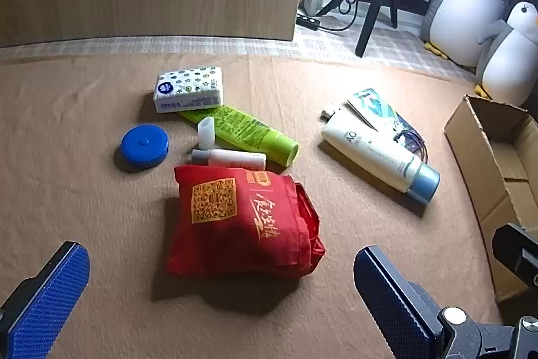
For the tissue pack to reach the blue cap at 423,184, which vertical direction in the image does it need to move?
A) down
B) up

A

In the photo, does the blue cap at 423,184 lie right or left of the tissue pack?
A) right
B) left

A

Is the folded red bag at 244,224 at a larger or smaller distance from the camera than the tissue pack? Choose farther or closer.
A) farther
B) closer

B

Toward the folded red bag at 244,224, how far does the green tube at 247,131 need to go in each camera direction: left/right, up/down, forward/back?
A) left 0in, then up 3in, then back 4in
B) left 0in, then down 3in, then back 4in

B

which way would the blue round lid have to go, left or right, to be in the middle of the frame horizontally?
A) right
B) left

A

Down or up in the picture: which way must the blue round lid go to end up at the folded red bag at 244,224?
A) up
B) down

B

